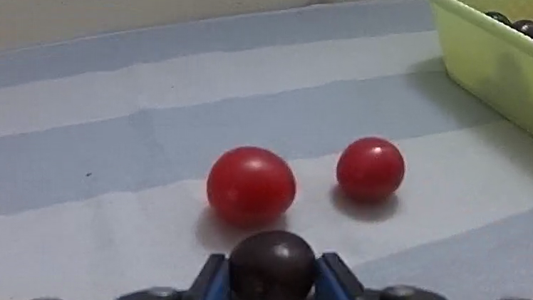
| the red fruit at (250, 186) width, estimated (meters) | 0.03 |
